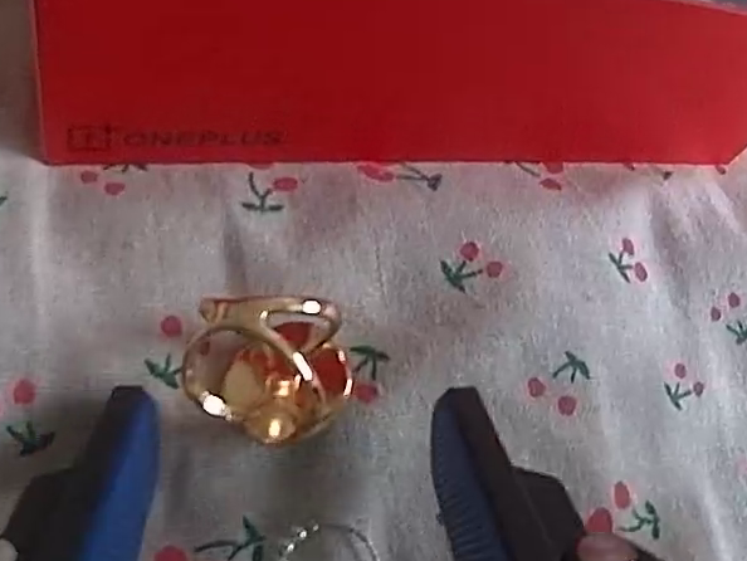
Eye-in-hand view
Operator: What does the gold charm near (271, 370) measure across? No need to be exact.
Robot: I'd estimate 3cm.
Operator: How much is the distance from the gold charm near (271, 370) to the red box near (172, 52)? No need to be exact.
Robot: That's roughly 5cm.
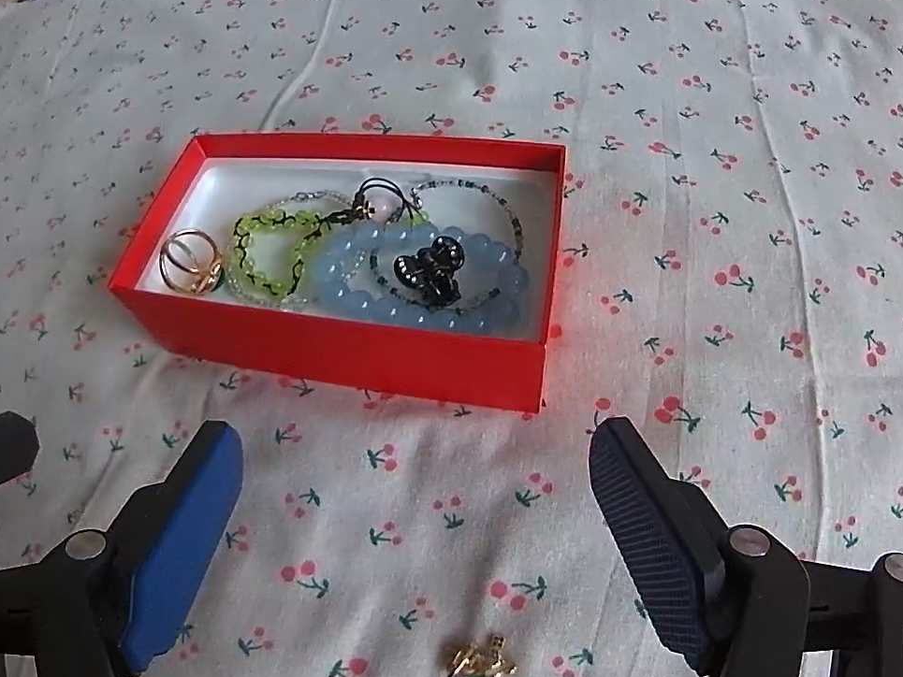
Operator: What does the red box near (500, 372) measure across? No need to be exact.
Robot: I'd estimate 11cm.
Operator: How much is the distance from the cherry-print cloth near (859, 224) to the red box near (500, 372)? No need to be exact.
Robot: That's roughly 22cm.
